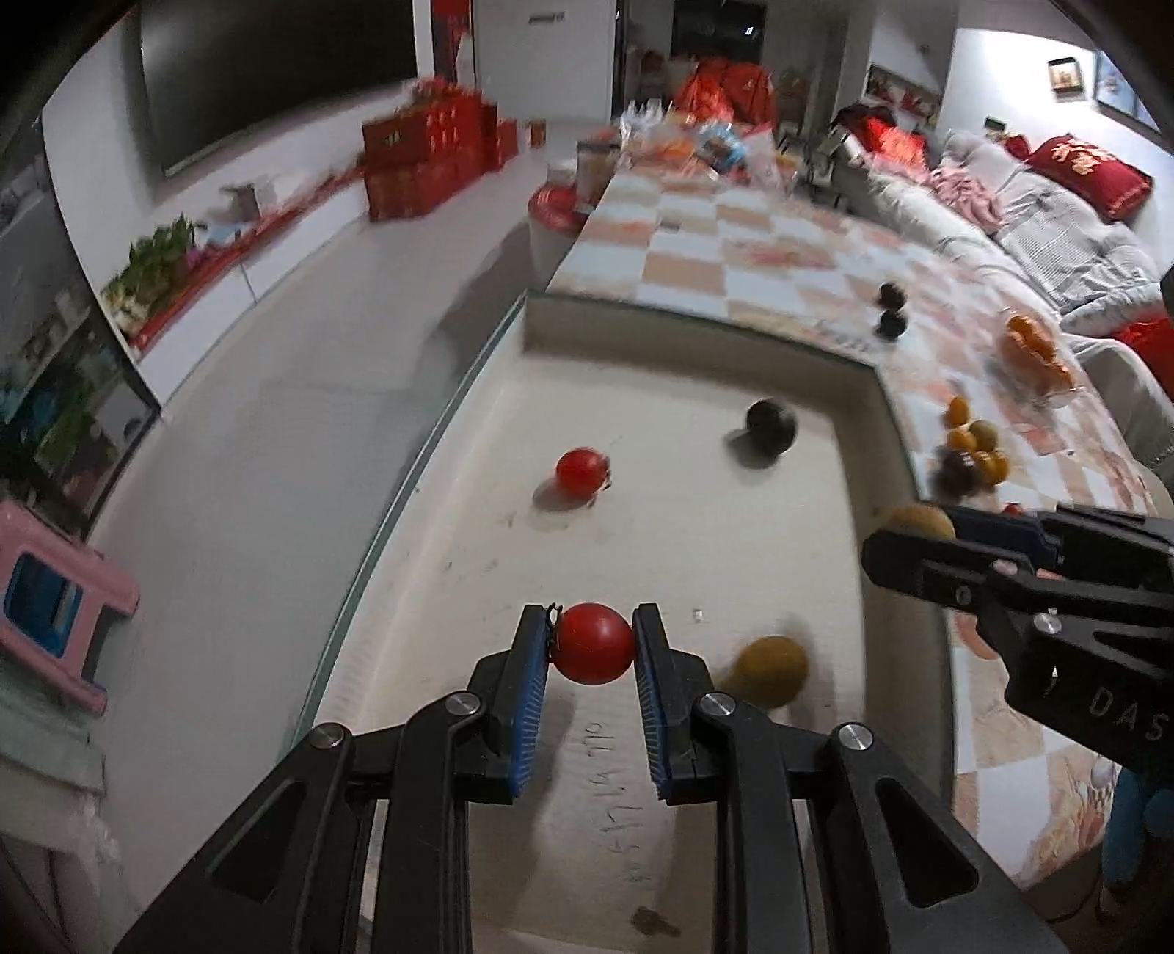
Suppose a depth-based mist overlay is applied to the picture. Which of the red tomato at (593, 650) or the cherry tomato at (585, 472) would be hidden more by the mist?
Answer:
the cherry tomato
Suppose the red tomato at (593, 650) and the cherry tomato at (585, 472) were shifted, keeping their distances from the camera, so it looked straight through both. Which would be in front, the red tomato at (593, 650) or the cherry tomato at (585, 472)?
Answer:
the red tomato
